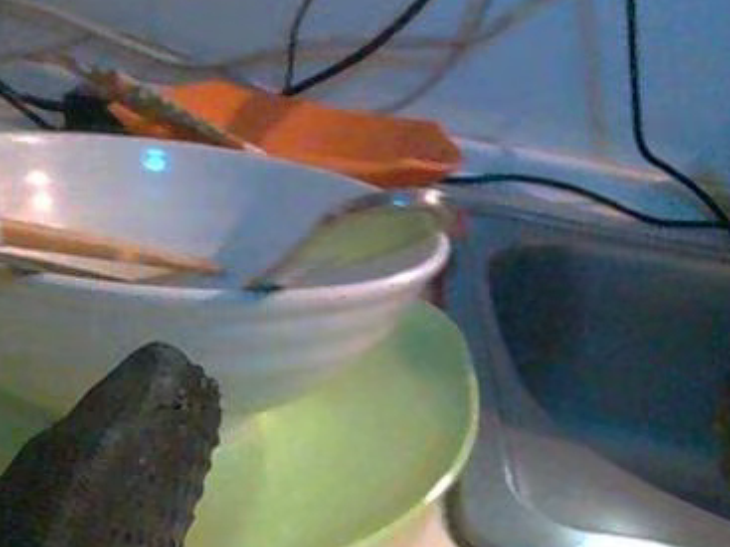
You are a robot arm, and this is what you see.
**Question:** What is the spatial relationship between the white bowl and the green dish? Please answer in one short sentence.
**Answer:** The white bowl is on top of the green dish.

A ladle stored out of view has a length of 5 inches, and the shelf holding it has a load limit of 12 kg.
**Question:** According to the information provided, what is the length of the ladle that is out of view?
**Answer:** 5 inches

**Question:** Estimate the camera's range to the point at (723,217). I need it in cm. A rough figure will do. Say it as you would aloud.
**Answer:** sixty-one centimetres

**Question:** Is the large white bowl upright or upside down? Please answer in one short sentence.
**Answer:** The large white bowl is upright.

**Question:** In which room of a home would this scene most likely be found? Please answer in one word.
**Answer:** Kitchen

